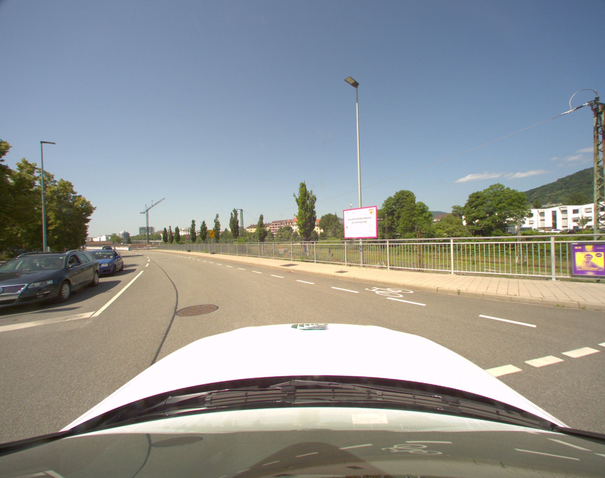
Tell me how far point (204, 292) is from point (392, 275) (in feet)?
21.4

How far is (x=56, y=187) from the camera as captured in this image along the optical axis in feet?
88.9

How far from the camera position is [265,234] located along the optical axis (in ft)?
71.8

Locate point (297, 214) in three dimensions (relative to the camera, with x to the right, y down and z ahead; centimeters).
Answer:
(-64, -164, 1599)

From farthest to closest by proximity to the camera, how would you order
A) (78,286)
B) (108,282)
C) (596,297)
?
(108,282)
(78,286)
(596,297)

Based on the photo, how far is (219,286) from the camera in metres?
7.95

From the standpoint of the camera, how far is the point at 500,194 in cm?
6625

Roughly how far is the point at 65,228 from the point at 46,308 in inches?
1234

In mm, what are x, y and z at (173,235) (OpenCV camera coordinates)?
(-35277, -604, 59704)

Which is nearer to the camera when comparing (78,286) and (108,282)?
(78,286)

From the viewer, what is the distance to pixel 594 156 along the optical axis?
12.0 meters

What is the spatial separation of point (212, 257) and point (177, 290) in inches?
637

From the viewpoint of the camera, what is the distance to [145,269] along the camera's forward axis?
46.7 feet

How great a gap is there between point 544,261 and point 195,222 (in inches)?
1871

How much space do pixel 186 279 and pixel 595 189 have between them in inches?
829

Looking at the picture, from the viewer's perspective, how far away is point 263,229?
21.8m

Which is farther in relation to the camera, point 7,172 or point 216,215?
point 216,215

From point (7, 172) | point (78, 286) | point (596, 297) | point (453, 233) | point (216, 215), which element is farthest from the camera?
point (453, 233)

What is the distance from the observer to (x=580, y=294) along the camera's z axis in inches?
199

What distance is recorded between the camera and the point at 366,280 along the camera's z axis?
823 cm

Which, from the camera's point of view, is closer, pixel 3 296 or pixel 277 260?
pixel 3 296

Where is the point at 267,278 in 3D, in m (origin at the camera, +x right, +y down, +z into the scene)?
(-1.65, 1.67, 9.43)

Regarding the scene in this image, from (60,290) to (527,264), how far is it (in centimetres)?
1368
